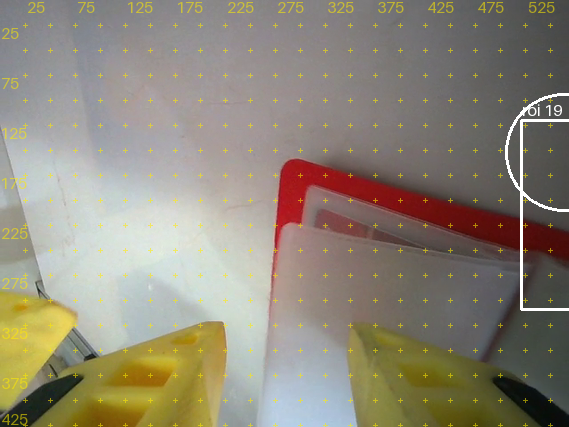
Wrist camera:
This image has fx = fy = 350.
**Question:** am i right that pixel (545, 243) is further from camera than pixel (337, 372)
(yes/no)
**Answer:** No.

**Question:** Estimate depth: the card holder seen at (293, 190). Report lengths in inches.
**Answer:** 5.2 inches.

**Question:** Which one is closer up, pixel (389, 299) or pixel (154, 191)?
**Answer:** Pixel (389, 299).

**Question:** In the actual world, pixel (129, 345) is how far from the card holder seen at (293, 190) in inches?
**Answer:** 11.1 inches.

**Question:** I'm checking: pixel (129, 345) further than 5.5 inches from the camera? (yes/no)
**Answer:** Yes.

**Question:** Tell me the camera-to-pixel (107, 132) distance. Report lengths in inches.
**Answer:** 9.4 inches.

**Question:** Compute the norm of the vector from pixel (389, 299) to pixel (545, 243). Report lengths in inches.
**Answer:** 1.7 inches.

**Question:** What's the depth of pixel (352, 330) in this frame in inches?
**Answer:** 3.5 inches.

